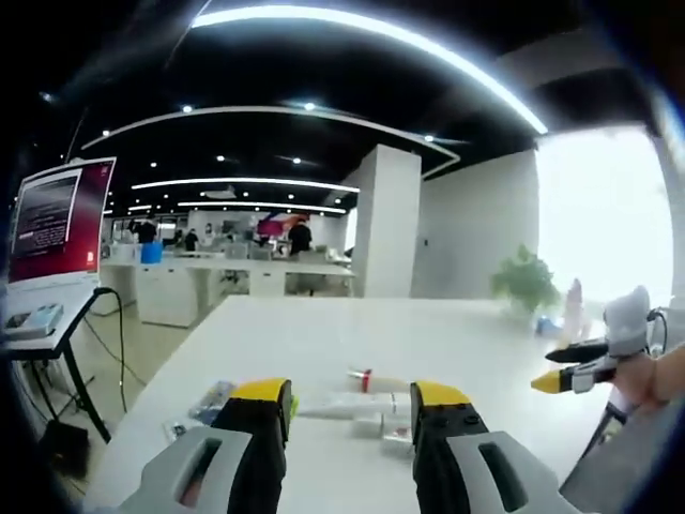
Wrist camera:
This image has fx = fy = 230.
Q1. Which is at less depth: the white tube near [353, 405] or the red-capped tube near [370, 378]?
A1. The white tube

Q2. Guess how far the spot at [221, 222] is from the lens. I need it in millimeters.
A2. 4885 mm

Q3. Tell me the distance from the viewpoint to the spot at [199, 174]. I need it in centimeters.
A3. 388.7 cm

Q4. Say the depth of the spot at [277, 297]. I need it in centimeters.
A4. 107.5 cm

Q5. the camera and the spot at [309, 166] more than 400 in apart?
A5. No

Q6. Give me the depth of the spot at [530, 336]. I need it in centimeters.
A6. 67.4 cm

